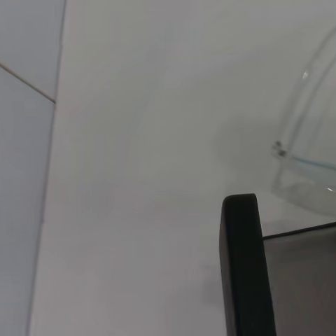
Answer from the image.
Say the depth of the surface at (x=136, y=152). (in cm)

Around 41.1 cm

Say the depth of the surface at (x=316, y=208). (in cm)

Around 31.3 cm

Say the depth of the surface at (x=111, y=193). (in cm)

Around 41.6 cm

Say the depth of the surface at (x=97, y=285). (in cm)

Around 39.4 cm

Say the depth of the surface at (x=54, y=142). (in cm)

Around 47.7 cm

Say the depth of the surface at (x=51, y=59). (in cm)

Around 50.0 cm

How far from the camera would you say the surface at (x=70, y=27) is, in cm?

Around 52.7 cm

